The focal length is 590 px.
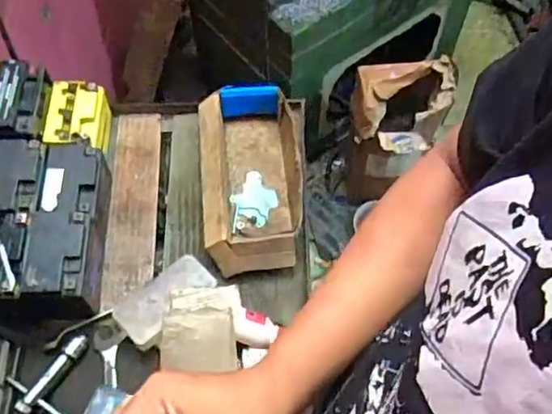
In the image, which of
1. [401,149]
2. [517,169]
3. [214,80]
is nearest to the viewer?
[517,169]

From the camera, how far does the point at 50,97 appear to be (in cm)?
83.2

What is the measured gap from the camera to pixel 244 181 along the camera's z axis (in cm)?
87.1

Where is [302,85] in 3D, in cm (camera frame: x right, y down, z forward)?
(6.6, -30.5, 147.0)

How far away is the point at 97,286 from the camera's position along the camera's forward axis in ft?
2.48

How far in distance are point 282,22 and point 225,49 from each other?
0.47 metres

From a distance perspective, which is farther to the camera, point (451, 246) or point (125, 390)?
point (125, 390)

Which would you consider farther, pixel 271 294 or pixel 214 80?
pixel 214 80

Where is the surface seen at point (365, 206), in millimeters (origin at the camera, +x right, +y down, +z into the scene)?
(253, -1, 1661)

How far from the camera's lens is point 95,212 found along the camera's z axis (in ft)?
2.54

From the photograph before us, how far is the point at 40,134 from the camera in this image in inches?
31.76

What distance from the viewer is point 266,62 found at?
54.85 inches

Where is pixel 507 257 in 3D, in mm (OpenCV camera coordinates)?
(109, 24, 275)

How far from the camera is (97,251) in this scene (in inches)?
30.16

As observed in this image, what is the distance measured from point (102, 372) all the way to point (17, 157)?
0.30 metres

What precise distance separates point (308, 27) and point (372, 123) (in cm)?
26.0

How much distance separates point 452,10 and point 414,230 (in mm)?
1282

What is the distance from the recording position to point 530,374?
0.25 metres

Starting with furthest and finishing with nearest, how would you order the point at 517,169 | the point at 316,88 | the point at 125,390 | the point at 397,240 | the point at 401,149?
the point at 316,88
the point at 401,149
the point at 125,390
the point at 397,240
the point at 517,169

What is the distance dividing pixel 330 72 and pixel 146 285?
0.91 meters

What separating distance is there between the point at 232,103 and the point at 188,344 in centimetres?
37.8

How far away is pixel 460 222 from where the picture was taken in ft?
1.03

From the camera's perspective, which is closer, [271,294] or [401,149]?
[271,294]
